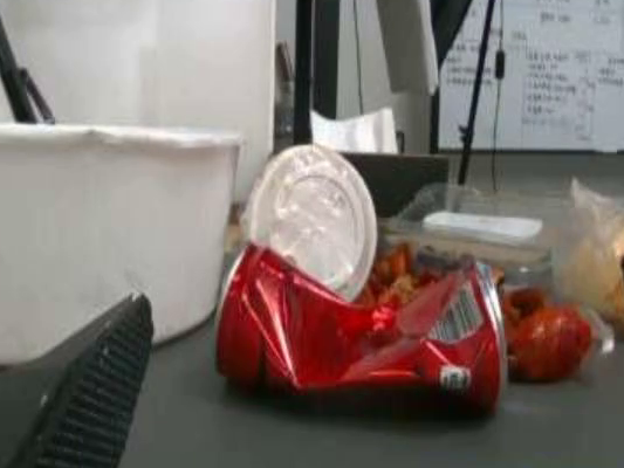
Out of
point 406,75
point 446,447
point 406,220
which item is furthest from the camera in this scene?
point 406,75

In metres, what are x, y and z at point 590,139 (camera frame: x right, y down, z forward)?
(1.345, -0.340, 2.698)

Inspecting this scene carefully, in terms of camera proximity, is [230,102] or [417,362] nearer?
[417,362]

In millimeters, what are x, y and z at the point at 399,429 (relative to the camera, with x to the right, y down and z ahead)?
(38, 64, 246)

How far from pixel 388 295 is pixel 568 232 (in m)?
0.133

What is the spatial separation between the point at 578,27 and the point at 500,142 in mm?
552

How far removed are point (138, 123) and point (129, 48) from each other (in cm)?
7.5

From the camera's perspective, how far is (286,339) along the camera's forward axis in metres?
0.260

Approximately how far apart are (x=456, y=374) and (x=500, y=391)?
25mm

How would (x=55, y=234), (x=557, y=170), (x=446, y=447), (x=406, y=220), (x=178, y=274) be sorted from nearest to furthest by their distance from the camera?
(x=446, y=447), (x=55, y=234), (x=178, y=274), (x=406, y=220), (x=557, y=170)

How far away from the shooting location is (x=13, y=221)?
0.271 m

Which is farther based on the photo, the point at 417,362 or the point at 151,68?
the point at 151,68

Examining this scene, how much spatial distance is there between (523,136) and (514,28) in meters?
0.378

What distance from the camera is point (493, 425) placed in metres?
0.252

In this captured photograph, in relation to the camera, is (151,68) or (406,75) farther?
(406,75)

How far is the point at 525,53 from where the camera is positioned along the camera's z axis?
8.672 feet

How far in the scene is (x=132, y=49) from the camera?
76.9cm

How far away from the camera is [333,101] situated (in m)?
0.923

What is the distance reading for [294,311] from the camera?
0.272 meters

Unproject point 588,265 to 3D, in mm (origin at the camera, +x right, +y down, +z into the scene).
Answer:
(182, 16, 368)

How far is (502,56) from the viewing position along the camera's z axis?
2591 millimetres

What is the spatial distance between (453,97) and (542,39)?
475 millimetres

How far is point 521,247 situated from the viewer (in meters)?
0.480
